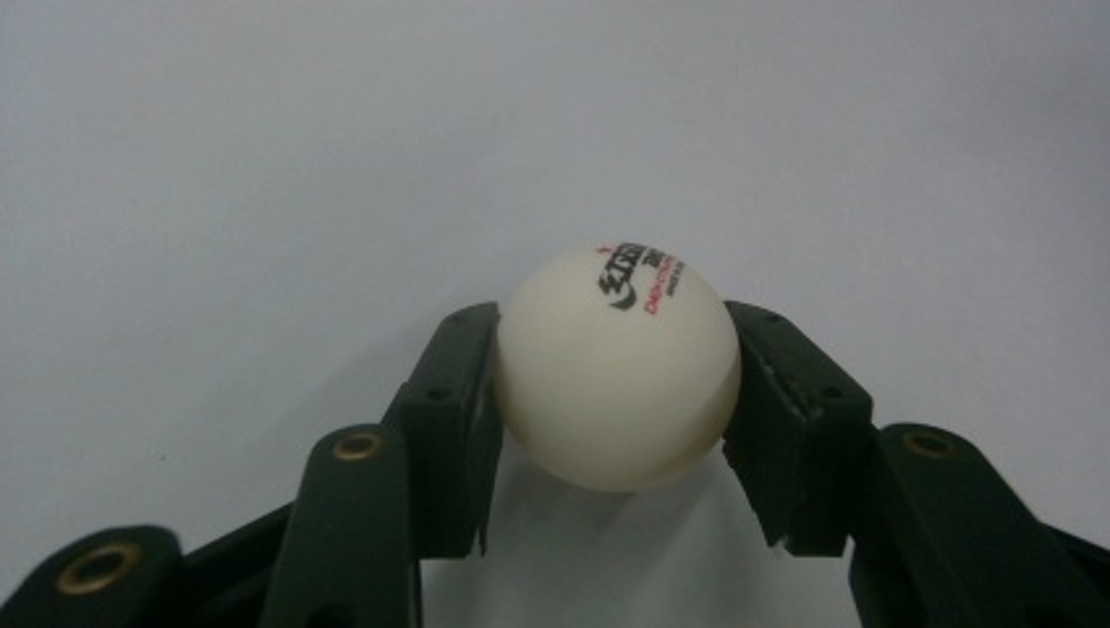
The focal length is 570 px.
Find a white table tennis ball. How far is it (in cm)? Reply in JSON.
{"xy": [619, 346], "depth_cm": 6.6}
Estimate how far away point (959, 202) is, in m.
0.161
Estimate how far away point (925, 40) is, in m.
0.202
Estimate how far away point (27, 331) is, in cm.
11.3
